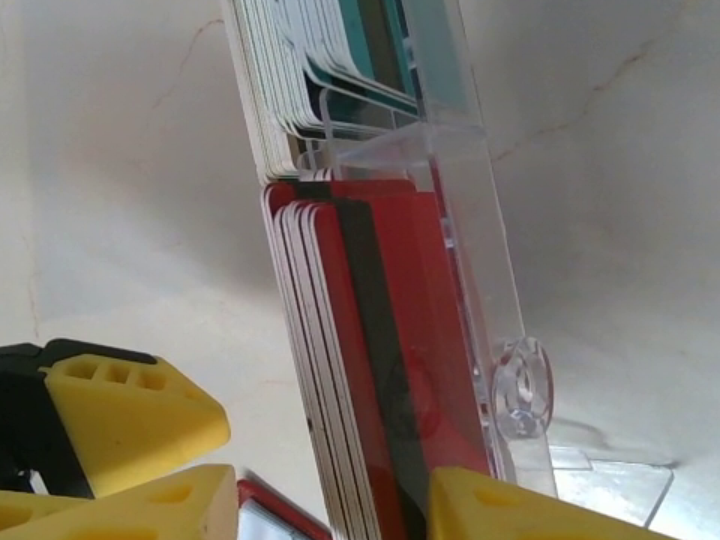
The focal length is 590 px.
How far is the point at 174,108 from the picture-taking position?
0.949ft

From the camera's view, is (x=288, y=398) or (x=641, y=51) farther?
(x=288, y=398)

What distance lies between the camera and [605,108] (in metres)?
0.17

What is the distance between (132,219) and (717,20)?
11.17 inches

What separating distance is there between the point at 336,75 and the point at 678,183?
110mm

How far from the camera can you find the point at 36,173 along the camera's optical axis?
0.40 meters

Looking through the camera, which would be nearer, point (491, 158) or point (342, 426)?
point (342, 426)

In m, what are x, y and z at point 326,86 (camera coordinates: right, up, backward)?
(-0.006, 0.030, -0.097)

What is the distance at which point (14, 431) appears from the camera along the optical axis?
20.0cm

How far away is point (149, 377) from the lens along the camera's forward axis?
0.21m

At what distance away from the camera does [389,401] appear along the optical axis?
9.3 centimetres

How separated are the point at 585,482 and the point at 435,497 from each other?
12.4 centimetres

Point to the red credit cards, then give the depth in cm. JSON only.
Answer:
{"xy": [357, 416], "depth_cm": 8.9}

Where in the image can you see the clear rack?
[470,206]

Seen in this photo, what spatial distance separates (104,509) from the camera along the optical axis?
0.07 metres

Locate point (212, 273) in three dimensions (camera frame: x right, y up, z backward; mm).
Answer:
(-74, -2, -292)

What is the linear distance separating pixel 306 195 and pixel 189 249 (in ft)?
0.73

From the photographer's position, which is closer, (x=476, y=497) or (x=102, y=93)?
(x=476, y=497)

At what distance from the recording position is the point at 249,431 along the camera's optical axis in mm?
293
